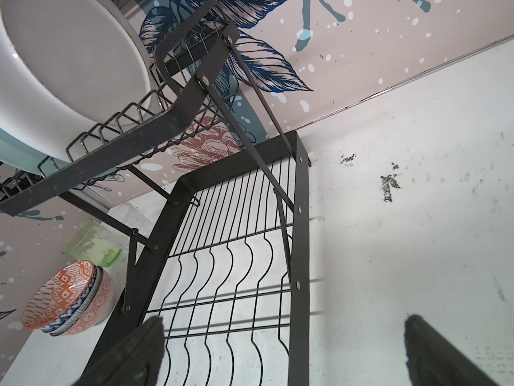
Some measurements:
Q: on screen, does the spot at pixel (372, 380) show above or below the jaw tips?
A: In the picture, the spot at pixel (372, 380) is below the jaw tips.
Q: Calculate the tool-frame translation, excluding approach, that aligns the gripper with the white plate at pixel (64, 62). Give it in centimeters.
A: The gripper should go 22.8 cm left and 8.4 cm up.
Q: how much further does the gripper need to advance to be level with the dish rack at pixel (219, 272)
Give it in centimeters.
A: The dish rack at pixel (219, 272): 22.1 cm.
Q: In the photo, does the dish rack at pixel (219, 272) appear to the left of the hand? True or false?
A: true
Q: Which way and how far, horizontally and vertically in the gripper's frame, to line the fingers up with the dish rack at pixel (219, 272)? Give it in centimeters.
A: To center the dish rack at pixel (219, 272) on the tool axis, the gripper moves 9.7 cm left and 19.0 cm down.
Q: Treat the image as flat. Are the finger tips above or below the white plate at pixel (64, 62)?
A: The finger tips appear below the white plate at pixel (64, 62) in the image.
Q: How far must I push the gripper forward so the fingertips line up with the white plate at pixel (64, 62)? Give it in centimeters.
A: It's 22.3 cm.
